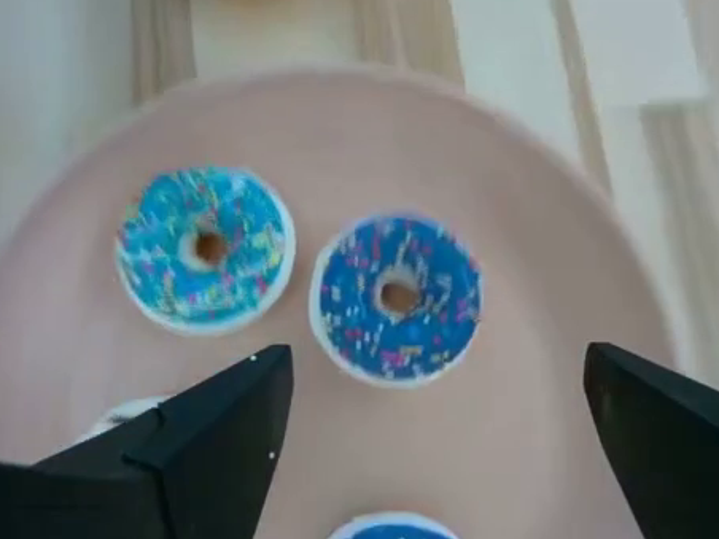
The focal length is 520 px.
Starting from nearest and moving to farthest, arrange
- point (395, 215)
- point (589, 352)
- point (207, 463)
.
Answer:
point (207, 463), point (589, 352), point (395, 215)

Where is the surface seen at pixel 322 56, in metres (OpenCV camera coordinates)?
(-0.011, -0.066, 0.162)

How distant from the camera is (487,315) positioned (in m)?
0.142

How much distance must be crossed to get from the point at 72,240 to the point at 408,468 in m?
0.106

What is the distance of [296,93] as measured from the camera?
13.8cm

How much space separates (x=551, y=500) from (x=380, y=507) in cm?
4.6

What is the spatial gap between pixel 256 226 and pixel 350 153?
1.31 inches

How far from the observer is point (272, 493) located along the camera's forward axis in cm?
13.6

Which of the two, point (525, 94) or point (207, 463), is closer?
point (207, 463)

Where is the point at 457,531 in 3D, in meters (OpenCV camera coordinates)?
(0.026, 0.070, 0.134)

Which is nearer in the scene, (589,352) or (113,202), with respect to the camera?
(589,352)

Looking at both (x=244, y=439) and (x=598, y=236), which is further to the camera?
(x=598, y=236)

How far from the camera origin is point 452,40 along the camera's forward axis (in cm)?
16.4

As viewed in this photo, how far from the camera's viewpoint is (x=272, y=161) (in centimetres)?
14.1

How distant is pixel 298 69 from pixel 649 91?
0.370 feet

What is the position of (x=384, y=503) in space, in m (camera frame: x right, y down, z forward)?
(0.007, 0.063, 0.136)

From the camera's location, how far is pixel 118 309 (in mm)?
140

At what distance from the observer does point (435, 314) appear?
0.414ft

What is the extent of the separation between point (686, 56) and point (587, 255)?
8.8cm

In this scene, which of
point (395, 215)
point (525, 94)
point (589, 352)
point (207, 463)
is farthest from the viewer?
point (525, 94)

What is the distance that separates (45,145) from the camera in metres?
0.158

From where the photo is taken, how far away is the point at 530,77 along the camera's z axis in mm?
162

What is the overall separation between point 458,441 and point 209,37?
14.2 centimetres
